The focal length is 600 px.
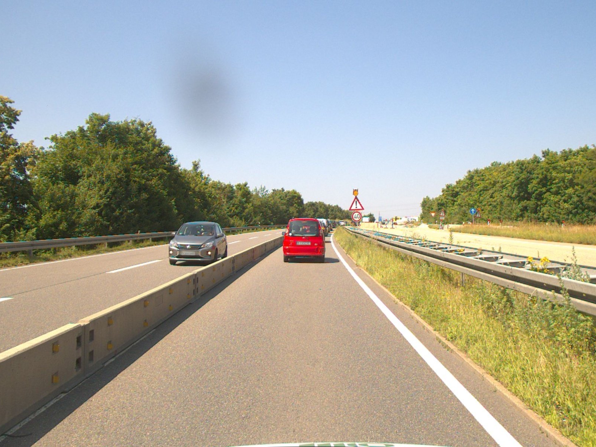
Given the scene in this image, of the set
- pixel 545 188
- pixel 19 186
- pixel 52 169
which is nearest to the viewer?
pixel 19 186

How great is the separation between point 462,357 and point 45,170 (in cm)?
3769

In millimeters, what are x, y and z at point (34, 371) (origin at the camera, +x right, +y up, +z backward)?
(-2036, -1093, -4713)

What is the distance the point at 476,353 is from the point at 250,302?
5.78m

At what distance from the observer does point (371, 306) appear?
1125 cm

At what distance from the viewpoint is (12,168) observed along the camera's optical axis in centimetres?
3079

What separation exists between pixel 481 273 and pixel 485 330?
249cm

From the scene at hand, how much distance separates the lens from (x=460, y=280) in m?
12.3

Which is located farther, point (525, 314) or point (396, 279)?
point (396, 279)

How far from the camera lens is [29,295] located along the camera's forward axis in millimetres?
12655

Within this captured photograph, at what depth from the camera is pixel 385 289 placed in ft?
45.5

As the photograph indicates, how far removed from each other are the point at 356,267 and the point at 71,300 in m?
10.9

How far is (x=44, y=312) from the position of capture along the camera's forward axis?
10142 mm

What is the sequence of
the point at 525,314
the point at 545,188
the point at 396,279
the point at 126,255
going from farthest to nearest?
the point at 545,188 → the point at 126,255 → the point at 396,279 → the point at 525,314

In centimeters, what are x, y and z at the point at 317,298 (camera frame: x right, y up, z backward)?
(41, -146, -1221)

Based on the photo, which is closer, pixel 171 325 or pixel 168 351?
pixel 168 351

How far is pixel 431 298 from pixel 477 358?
3.59 meters

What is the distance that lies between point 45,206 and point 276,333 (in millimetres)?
26642

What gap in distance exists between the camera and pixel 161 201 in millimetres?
49194

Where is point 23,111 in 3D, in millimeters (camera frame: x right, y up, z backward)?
(-14960, 5807, -33197)

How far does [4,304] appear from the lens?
11.2 meters

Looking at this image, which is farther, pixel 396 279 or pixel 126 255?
pixel 126 255

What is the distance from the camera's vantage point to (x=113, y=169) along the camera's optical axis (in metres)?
39.1
